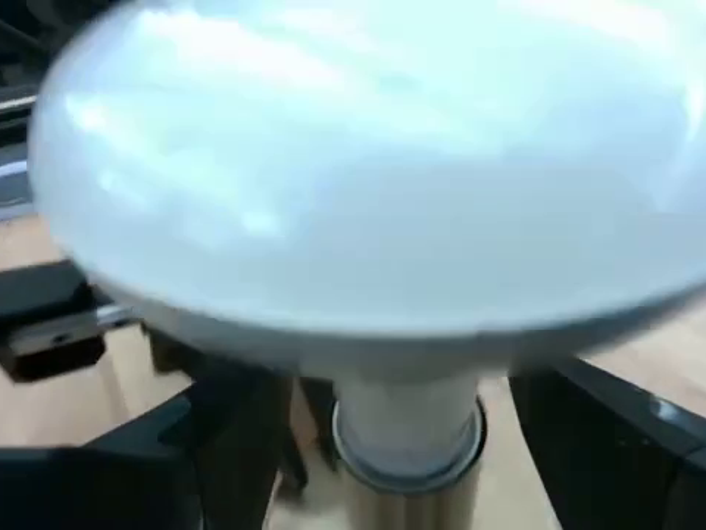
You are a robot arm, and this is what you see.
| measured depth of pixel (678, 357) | 8.7 inches |
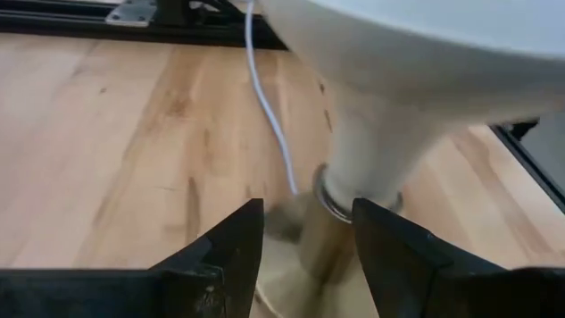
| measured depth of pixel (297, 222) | 8.1 inches |
